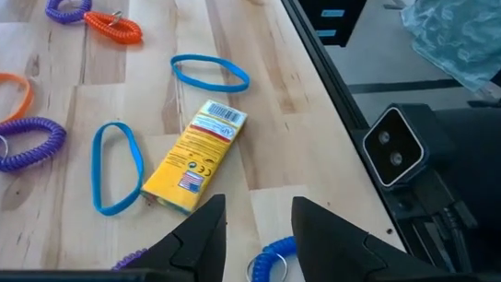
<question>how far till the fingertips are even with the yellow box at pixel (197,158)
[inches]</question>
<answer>The yellow box at pixel (197,158): 3.8 inches.</answer>
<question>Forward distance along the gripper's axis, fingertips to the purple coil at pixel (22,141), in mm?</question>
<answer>Looks like 113 millimeters.</answer>
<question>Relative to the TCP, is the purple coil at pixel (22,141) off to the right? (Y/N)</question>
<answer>N.</answer>
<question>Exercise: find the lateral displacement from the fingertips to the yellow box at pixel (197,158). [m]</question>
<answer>My estimate is 0.034 meters left.</answer>
